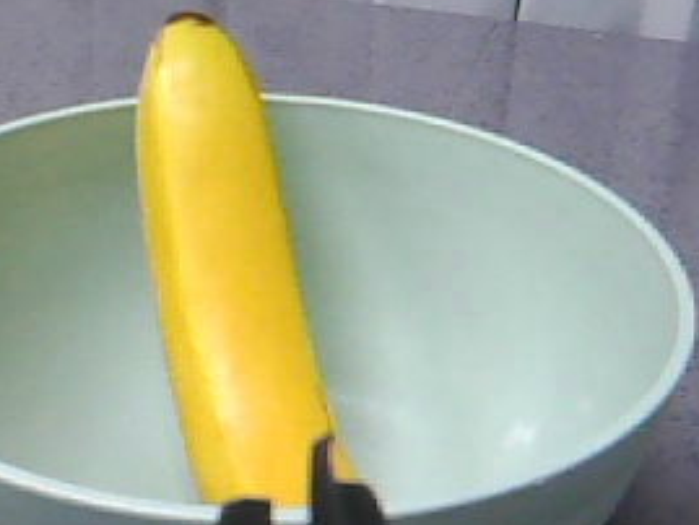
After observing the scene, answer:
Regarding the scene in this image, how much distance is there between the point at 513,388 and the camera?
358mm

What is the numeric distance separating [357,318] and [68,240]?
91 millimetres

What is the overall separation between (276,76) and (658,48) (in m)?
0.236

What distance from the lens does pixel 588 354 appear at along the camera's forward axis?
1.088 ft

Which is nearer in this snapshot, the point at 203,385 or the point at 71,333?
the point at 203,385

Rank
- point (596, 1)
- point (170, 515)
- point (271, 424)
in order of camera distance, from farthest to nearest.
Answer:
point (596, 1), point (271, 424), point (170, 515)

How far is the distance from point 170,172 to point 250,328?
5.0cm

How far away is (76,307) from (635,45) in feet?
1.601

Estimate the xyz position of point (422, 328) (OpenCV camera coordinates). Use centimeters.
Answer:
(2.2, 2.0, 38.4)

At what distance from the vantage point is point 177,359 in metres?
0.327

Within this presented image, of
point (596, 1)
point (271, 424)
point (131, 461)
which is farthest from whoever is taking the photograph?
point (596, 1)

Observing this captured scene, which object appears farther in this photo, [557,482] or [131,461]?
[131,461]

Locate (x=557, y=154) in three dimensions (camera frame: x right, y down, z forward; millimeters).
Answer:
(98, -51, 614)

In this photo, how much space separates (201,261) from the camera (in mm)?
330

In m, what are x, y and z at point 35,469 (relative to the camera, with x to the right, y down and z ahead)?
(-0.084, 0.055, 0.341)

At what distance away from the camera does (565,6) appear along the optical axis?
0.785 meters

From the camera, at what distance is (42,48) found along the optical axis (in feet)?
2.297

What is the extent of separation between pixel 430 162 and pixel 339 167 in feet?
0.095

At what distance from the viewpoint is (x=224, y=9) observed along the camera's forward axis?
78.1 centimetres

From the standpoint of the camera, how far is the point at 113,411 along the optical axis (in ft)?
1.209

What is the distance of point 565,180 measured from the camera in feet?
1.144

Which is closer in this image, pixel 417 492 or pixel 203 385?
pixel 203 385

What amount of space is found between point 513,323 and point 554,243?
0.027 metres
